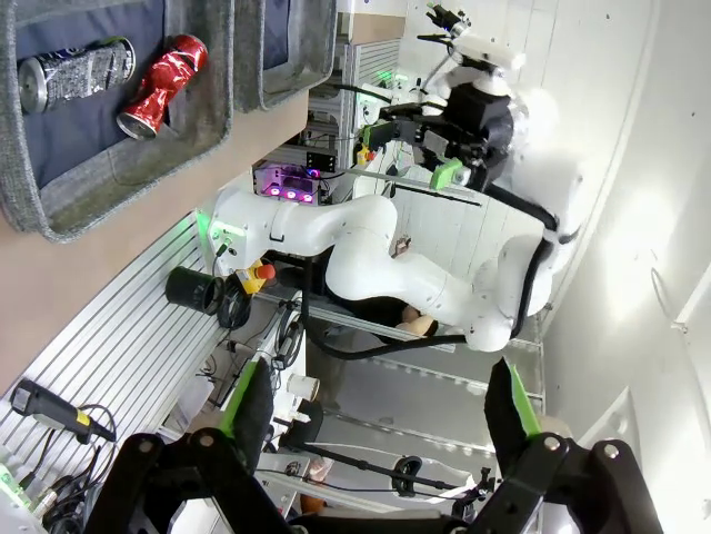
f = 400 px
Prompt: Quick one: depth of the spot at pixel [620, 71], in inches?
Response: 92.6in

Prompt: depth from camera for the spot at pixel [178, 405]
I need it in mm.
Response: 942mm

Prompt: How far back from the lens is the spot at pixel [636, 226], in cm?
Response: 230.0cm

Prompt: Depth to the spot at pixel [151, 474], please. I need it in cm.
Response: 8.6cm

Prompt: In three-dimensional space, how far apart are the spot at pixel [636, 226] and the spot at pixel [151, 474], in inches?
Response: 117.0in

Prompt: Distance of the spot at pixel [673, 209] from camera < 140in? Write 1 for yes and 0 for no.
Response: 1

